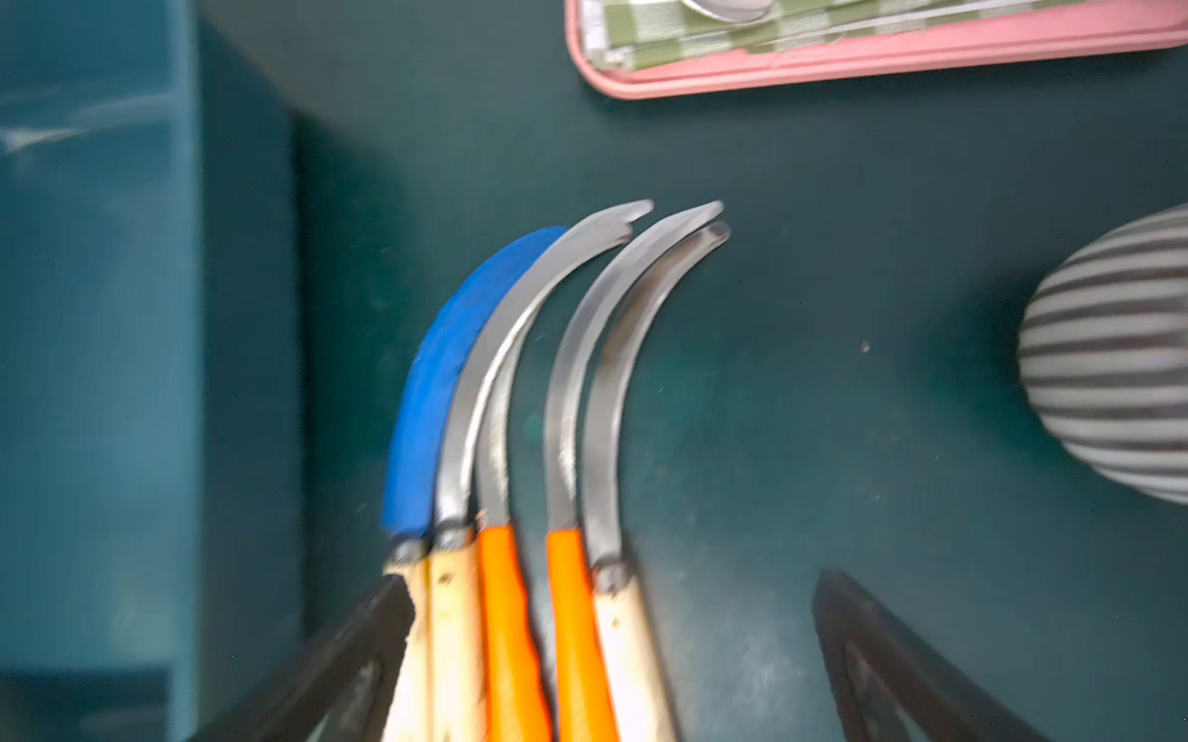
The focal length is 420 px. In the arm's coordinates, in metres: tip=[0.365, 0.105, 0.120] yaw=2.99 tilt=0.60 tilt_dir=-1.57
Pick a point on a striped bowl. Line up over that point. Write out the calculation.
Striped bowl: at (1091, 305)
Going straight down, the gripper lands at: (625, 506)
Error right in the picture: about 0.164 m
Error up in the picture: about 0.077 m
Picture right, in the arm's axes = (cos(yaw), sin(yaw)) = (cos(2.99), sin(2.99)) = (-0.989, 0.151)
Picture up, in the arm's axes = (-sin(yaw), cos(yaw)) = (-0.151, -0.989)
Move = error right * picture right + error up * picture up = 0.164 * (-0.989, 0.151) + 0.077 * (-0.151, -0.989) = (-0.174, -0.051) m
Target = tip + move = (0.365, 0.105) + (-0.174, -0.051) = (0.191, 0.054) m
Distance to move = sqrt((-0.174)^2 + (-0.051)^2) = 0.181 m
Lined up before moving (within 0.02 m)? 0.181 >= 0.02, so no
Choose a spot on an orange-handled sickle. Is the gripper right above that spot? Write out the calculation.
Orange-handled sickle: at (583, 694)
Going straight down, the gripper lands at: (625, 506)
Error right in the picture: about -0.018 m
Error up in the picture: about -0.070 m
Picture right, in the arm's axes = (cos(yaw), sin(yaw)) = (cos(2.99), sin(2.99)) = (-0.989, 0.151)
Picture up, in the arm's axes = (-sin(yaw), cos(yaw)) = (-0.151, -0.989)
Move = error right * picture right + error up * picture up = -0.018 * (-0.989, 0.151) + (-0.070) * (-0.151, -0.989) = (0.028, 0.067) m
Target = tip + move = (0.365, 0.105) + (0.028, 0.067) = (0.393, 0.172) m
Distance to move = sqrt(0.028^2 + 0.067^2) = 0.073 m
Lined up (within 0.02 m)? 0.073 >= 0.02, so no
